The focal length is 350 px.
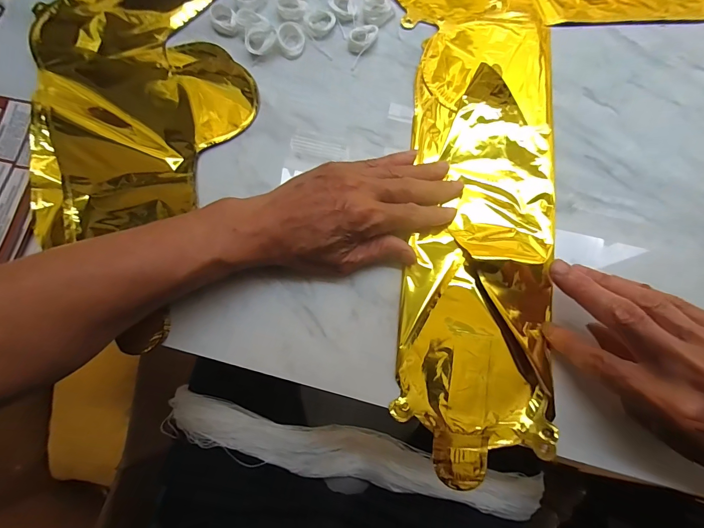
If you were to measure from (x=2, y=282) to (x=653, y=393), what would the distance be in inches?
15.60

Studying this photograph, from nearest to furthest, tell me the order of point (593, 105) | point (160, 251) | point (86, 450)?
1. point (160, 251)
2. point (593, 105)
3. point (86, 450)

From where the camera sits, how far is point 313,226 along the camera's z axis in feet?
0.87

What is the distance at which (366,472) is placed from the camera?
0.49m

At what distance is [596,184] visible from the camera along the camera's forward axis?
12.13 inches

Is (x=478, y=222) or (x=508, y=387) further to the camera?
(x=478, y=222)

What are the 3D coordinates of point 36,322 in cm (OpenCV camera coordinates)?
(-19.4, 3.6, 22.4)

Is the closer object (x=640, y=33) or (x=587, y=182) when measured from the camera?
(x=587, y=182)

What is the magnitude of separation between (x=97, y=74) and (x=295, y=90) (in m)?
0.21

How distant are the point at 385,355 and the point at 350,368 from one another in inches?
1.19

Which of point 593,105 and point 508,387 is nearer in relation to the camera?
point 508,387

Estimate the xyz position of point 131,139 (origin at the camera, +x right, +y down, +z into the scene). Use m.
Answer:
(-0.220, -0.125, 0.357)

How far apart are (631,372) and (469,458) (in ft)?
0.41

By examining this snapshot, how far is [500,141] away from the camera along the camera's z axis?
0.32 m

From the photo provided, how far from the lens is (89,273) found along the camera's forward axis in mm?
233

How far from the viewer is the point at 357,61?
350 millimetres

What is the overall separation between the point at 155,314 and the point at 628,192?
1.382ft

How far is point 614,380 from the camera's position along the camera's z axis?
227 millimetres

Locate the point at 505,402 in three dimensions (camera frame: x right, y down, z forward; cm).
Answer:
(12.0, 10.7, 27.1)

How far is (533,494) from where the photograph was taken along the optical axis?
427 millimetres

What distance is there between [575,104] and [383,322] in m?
0.27

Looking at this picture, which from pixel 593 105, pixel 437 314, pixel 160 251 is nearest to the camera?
pixel 160 251

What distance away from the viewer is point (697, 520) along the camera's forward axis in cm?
50.9
